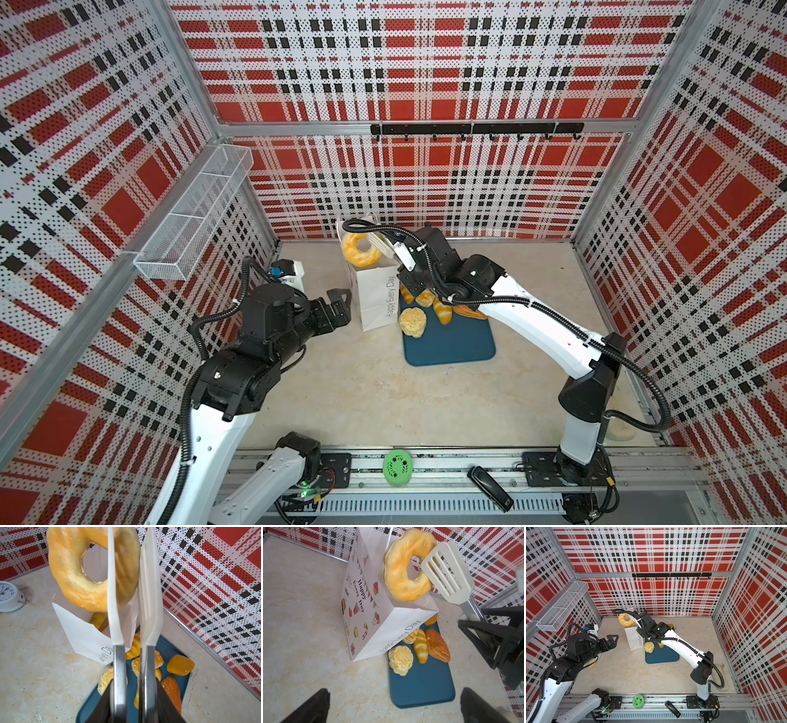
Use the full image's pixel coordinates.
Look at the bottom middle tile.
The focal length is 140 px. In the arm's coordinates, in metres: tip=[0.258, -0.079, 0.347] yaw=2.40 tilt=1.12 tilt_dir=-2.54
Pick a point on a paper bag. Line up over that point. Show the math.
Paper bag: at (362, 608)
Where the gripper would land: (339, 714)
Gap right in the image ≈ -0.007 m, after correcting for the viewing angle (in raw pixels, the point is right of the landing spot)
Gap up in the image ≈ 0.187 m
Image right, in the arm's axes = (cos(yaw), sin(yaw)) = (cos(2.40), sin(2.40)) = (-0.737, 0.675)
Image up, in the arm's axes = (-sin(yaw), cos(yaw)) = (-0.675, -0.737)
Move = gap right · image right + gap up · image up = -0.007 · (-0.737, 0.675) + 0.187 · (-0.675, -0.737) = (-0.121, -0.143) m
New position = tip + move = (0.258, -0.079) + (-0.121, -0.143) = (0.137, -0.222) m
Length of the move = √((-0.121)² + (-0.143)²) = 0.187 m
Lined up before moving (within 0.02 m)? 0.187 ≥ 0.02, so no
